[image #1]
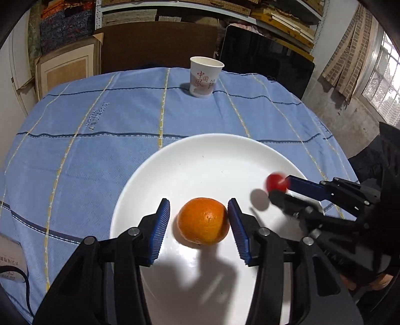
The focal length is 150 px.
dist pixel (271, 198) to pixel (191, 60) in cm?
28.8 cm
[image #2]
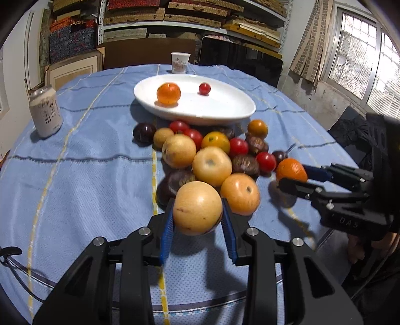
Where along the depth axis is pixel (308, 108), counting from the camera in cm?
125.2 cm
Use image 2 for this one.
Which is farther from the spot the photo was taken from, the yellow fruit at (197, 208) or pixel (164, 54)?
pixel (164, 54)
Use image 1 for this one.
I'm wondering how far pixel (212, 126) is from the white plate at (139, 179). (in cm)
17.4 cm
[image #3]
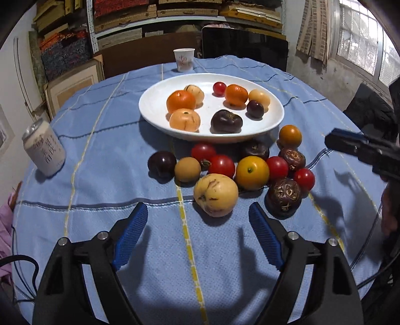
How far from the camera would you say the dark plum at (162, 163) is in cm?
16.5 cm
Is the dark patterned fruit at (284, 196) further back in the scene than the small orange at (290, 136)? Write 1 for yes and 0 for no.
0
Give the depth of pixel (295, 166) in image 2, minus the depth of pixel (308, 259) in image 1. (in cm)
10.6 cm
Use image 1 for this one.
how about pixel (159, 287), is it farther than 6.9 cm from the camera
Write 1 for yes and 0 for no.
1
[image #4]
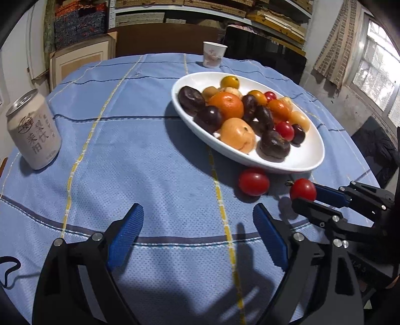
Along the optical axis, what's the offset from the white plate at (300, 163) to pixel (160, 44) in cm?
73.7 cm
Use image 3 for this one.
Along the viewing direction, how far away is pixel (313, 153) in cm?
20.0 cm
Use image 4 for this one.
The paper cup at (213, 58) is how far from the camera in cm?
38.2 cm
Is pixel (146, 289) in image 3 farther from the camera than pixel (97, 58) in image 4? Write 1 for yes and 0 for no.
0
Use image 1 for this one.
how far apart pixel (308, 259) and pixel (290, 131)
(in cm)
34.1 cm
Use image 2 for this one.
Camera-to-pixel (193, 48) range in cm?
111.3 cm
